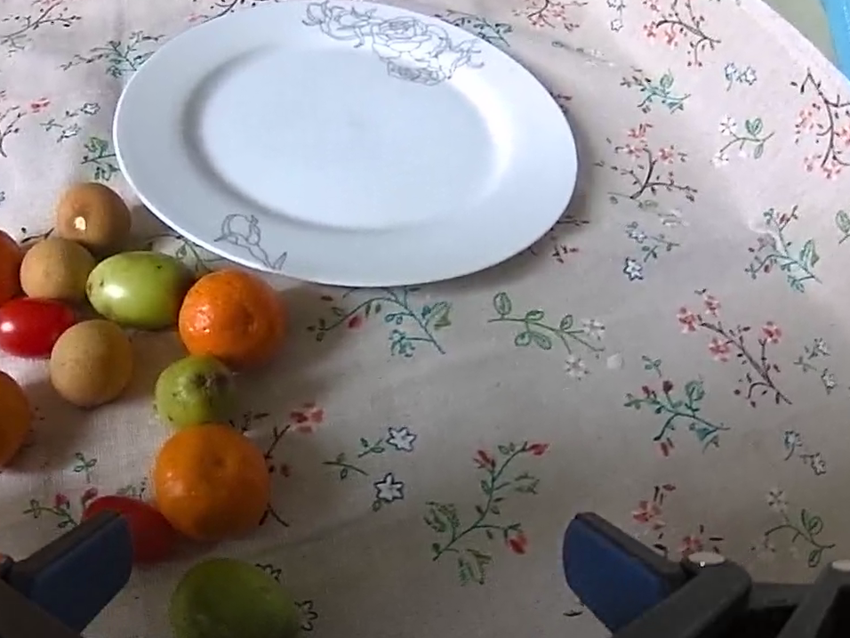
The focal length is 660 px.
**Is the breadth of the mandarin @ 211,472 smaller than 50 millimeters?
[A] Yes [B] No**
A

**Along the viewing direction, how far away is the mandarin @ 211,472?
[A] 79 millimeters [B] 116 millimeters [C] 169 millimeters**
C

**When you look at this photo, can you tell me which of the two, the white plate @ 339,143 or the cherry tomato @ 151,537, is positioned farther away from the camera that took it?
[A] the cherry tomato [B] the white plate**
B

